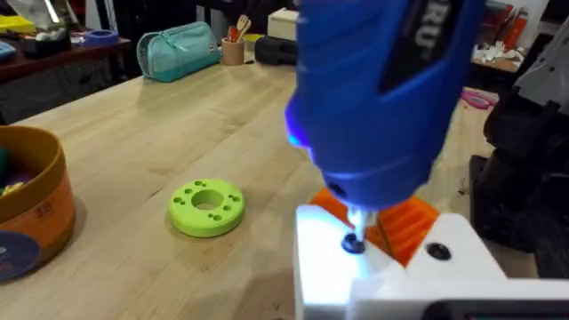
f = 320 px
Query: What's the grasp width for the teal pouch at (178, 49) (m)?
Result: About 0.11 metres across.
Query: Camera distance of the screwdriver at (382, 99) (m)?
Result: Its depth is about 0.09 metres.
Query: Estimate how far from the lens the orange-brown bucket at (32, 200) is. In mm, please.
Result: The orange-brown bucket at (32, 200) sits about 280 millimetres away.
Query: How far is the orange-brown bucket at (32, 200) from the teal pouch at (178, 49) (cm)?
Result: Around 53 centimetres.
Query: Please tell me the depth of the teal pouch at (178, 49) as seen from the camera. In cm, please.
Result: Approximately 72 centimetres.
